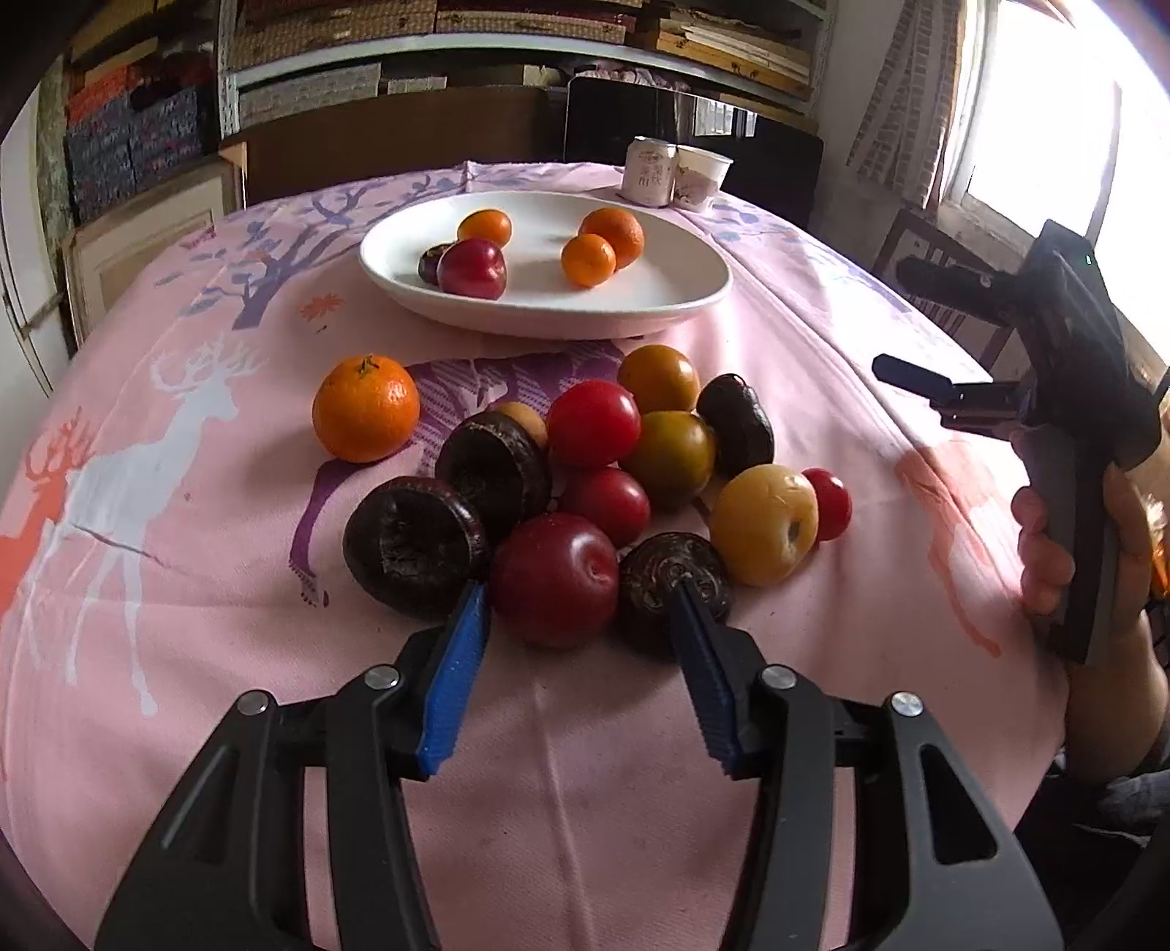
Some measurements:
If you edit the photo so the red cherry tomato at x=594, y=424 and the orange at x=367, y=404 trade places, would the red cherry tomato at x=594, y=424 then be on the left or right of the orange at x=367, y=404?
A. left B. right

A. left

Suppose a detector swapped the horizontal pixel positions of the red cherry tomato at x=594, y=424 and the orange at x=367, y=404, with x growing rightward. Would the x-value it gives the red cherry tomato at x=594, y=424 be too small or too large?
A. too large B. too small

B. too small

